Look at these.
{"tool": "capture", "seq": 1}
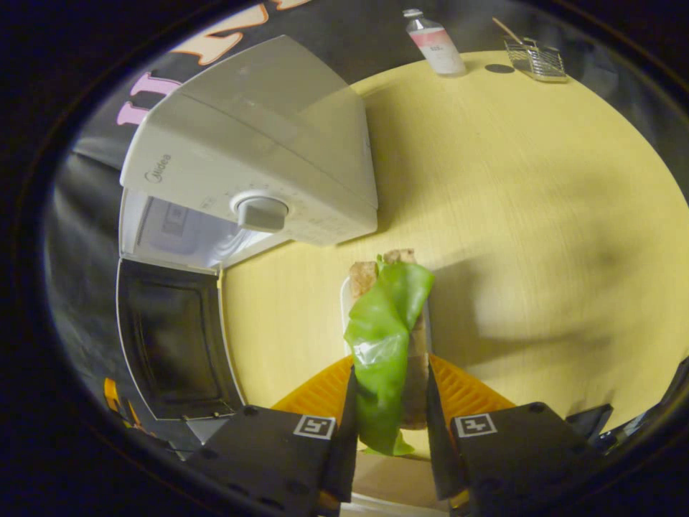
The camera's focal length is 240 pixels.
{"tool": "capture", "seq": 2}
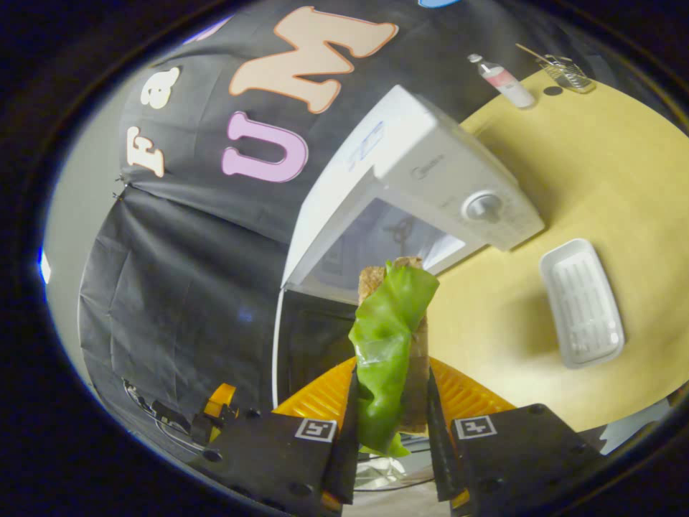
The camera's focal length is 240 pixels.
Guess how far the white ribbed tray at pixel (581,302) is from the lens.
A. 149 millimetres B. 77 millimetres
A.
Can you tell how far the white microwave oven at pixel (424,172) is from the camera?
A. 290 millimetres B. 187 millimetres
B.
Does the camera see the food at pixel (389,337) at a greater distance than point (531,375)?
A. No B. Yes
A.
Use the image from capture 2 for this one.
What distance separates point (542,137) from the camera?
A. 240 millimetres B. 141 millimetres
A.
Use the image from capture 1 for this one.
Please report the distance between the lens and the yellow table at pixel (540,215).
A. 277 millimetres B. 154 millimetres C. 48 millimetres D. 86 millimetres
B.
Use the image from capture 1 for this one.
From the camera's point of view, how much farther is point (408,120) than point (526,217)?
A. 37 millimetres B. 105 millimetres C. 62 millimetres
B.
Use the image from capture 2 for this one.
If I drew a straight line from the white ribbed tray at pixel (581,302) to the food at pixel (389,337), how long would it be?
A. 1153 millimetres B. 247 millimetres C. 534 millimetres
B.
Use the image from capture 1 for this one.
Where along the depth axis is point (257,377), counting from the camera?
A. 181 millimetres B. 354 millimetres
B.
